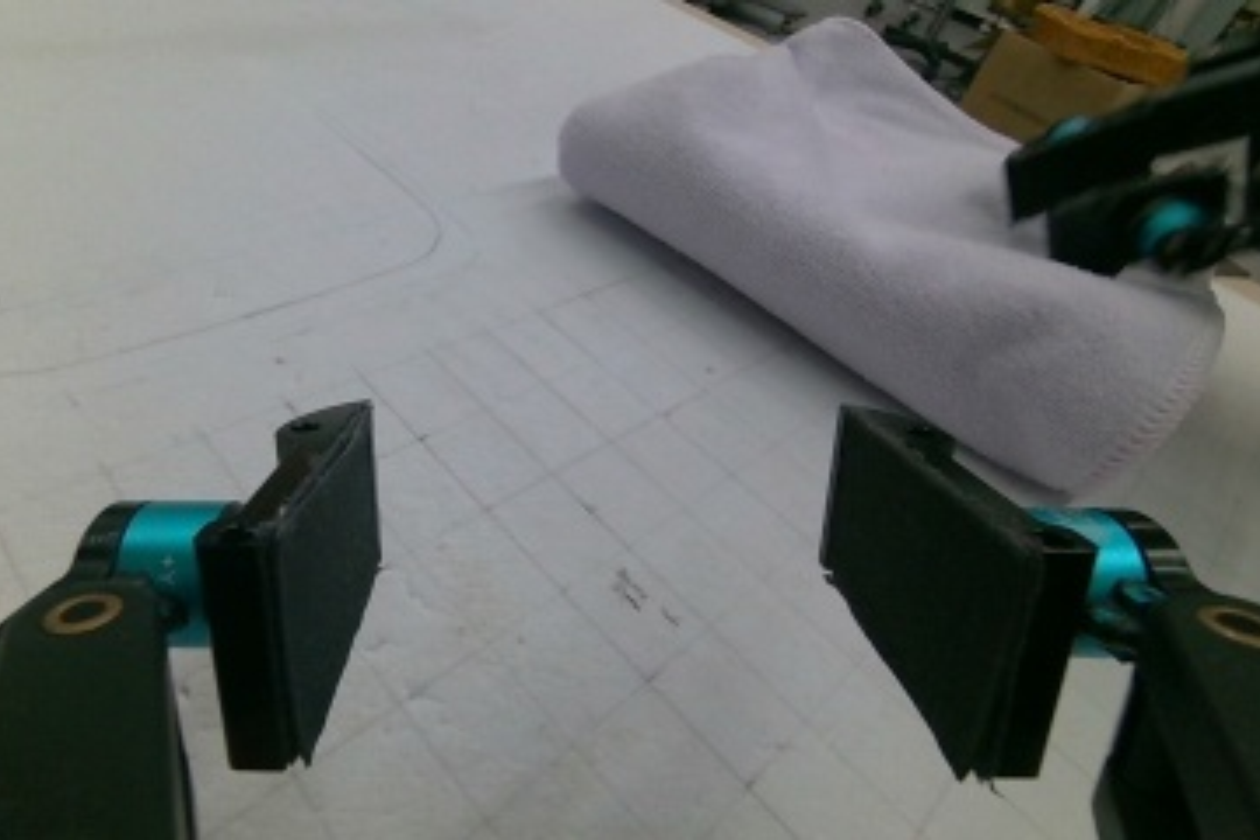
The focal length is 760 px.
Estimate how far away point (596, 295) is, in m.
0.231
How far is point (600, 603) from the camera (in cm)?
15.1
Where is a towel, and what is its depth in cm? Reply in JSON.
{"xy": [789, 159], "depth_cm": 24.2}
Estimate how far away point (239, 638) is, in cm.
6.7
